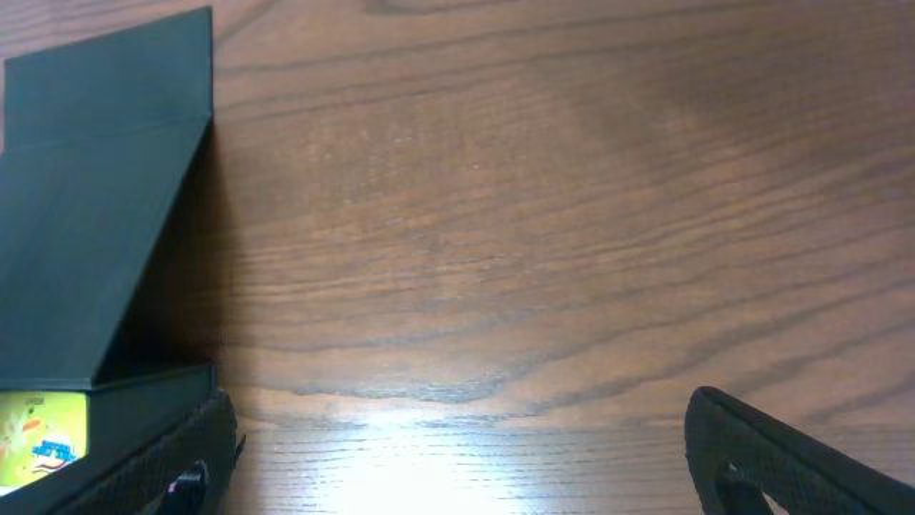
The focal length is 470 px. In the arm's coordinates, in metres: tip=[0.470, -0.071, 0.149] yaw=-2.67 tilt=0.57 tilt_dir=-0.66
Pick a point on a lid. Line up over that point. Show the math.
Lid: pixel (109, 95)
Where the gripper would land: (532, 346)
Error right in the image ≈ -0.308 m
Error up in the image ≈ 0.171 m
Image right, in the arm's axes = (cos(yaw), sin(yaw)) = (cos(-2.67), sin(-2.67)) = (-0.891, -0.454)
Image up, in the arm's axes = (-sin(yaw), cos(yaw)) = (0.454, -0.891)
Move = error right · image right + error up · image up = -0.308 · (-0.891, -0.454) + 0.171 · (0.454, -0.891) = (0.352, -0.013) m
New position = tip + move = (0.470, -0.071) + (0.352, -0.013) = (0.822, -0.084) m
Distance to move = √(0.352² + (-0.013)²) = 0.352 m
Already lined up (within 0.02 m)? 0.352 ≥ 0.02, so no
